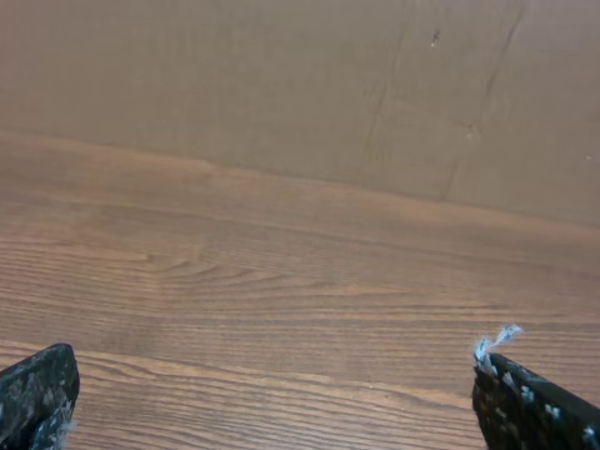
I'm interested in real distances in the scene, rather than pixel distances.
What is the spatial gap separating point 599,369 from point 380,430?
239mm

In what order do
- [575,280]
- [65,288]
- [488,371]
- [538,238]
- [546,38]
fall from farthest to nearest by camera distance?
[538,238]
[546,38]
[575,280]
[65,288]
[488,371]

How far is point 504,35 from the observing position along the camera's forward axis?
545 millimetres

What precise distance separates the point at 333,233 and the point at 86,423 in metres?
0.327

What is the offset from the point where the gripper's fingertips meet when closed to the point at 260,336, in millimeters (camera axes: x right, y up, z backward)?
(-27, -57, -233)

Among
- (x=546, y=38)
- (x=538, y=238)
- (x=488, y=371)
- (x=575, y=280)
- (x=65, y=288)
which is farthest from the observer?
(x=538, y=238)

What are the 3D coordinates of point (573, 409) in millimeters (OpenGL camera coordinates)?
(45, -31, -69)

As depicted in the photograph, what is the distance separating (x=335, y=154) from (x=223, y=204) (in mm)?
204

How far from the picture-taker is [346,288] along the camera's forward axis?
1.337 ft

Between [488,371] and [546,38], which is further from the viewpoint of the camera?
[546,38]

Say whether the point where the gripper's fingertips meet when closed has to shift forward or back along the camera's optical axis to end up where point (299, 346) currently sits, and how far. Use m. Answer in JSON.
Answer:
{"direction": "forward", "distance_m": 0.233}

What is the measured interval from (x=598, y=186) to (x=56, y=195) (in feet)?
2.570

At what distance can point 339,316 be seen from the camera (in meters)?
0.369

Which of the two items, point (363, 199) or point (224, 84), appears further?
point (363, 199)

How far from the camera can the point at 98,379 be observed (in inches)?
10.44

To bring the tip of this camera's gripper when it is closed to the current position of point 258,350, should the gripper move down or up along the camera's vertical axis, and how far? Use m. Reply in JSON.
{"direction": "down", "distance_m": 0.064}

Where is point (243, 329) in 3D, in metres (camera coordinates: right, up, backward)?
(-0.047, -0.085, -0.331)

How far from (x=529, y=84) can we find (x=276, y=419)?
22.10 inches

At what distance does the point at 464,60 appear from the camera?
55.8 cm

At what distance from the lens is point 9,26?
50.7 centimetres

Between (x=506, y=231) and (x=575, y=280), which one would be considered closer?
(x=575, y=280)

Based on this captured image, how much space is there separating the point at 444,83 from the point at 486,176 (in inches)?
6.68

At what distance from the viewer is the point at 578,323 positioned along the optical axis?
435 millimetres

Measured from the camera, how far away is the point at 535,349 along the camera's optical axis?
385 mm

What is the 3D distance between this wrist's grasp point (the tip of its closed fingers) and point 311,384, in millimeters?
221

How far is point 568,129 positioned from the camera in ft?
2.015

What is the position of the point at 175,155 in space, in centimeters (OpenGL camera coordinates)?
(-18.7, 10.4, -60.1)
